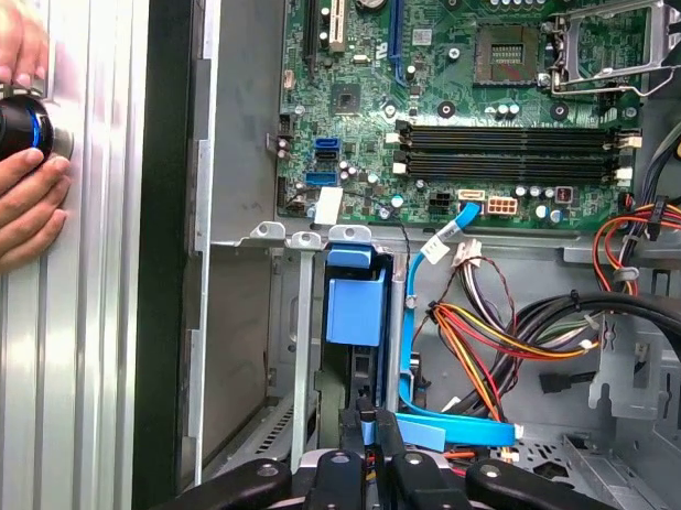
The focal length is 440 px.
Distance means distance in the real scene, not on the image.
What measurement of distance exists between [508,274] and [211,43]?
0.238 m

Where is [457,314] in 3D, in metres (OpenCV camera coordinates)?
(0.070, 0.036, 0.260)

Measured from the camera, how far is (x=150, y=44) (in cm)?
16.9

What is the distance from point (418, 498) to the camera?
0.090 m

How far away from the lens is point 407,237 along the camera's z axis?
31.0 centimetres

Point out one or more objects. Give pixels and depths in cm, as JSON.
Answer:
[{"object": "black knob", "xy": [20, 123], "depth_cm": 33.4}]

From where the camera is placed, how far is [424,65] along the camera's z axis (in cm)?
30.5

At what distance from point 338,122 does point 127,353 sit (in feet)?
0.845

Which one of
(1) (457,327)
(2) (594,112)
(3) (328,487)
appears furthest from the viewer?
(2) (594,112)

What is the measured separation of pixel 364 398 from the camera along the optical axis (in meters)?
0.173

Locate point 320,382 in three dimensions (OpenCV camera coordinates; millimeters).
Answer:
(-8, 53, 181)

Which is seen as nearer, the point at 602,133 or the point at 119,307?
the point at 602,133

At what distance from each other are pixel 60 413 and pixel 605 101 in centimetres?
48.7

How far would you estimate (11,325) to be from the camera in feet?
1.247

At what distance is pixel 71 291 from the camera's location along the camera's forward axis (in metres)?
0.372

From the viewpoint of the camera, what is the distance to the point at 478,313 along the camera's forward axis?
0.284 m

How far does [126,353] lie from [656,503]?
0.381 meters

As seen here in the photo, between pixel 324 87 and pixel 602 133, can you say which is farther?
pixel 324 87
